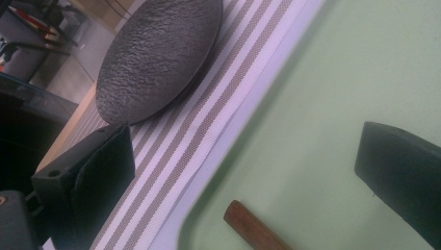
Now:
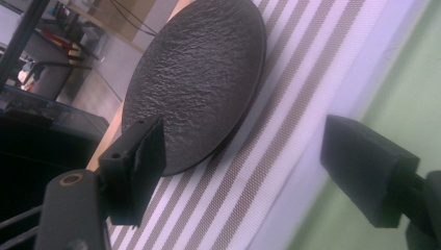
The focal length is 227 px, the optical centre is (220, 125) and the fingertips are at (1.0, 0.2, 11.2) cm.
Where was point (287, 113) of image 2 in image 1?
[234, 75]
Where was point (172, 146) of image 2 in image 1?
[140, 103]
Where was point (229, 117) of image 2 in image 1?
[188, 76]
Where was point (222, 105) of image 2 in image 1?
[184, 68]
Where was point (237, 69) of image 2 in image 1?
[199, 39]
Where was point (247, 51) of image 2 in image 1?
[207, 25]
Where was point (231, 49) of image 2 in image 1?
[197, 24]
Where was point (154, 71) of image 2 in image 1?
[130, 43]
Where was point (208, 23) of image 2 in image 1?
[181, 3]
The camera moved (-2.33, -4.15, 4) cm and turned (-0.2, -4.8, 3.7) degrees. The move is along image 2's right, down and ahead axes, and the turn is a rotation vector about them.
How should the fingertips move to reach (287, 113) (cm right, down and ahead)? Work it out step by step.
Match in image 1: (234, 75)
Lens distortion: small
Corrected for the turn = (234, 75) rotated by (0.2, 4.8, -3.7) degrees = (250, 72)
Disparity in y = 72 - 113 = -41 px
Pixels from centre = 72 - 125 = -53 px
Depth = (focal length * move down - pixels from centre * move ahead) / disparity = (227 * (-4.15) - (-53) * 4) / (-41) = (-942.05 - (-212)) / (-41) = -730.05 / (-41) = 17.8 cm
Right of the camera = (x - centre x) * depth / focal length = (287 - 220) * 17.8 / 227 = 5.3 cm
Down from the camera = (y - centre y) * depth / focal length = (113 - 125) * 17.8 / 227 = -0.9 cm
Offset = (right, down, depth) - fingertips = (5.3, -0.9, 17.8) - (1.0, 0.2, 11.2) = (4.3, -1.1, 6.6) cm
Would the fingertips close on that exact spot? no
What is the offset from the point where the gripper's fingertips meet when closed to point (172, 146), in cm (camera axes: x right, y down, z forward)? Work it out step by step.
Match in image 1: (140, 103)
Lens distortion: small
Corrected for the turn = (140, 103) rotated by (0.2, 4.8, -3.7) degrees = (160, 107)
Disparity in y = 107 - 146 = -39 px
Pixels from centre = 107 - 125 = -18 px
Depth = (focal length * move down - pixels from centre * move ahead) / disparity = (227 * (-4.15) - (-18) * 4) / (-39) = (-942.05 - (-72)) / (-39) = -870.05 / (-39) = 22.3 cm
Right of the camera = (x - centre x) * depth / focal length = (172 - 220) * 22.3 / 227 = -4.7 cm
Down from the camera = (y - centre y) * depth / focal length = (146 - 125) * 22.3 / 227 = 2.1 cm
Offset = (right, down, depth) - fingertips = (-4.7, 2.1, 22.3) - (1.0, 0.2, 11.2) = (-5.7, 1.9, 11.1) cm
Would the fingertips close on that exact spot? no
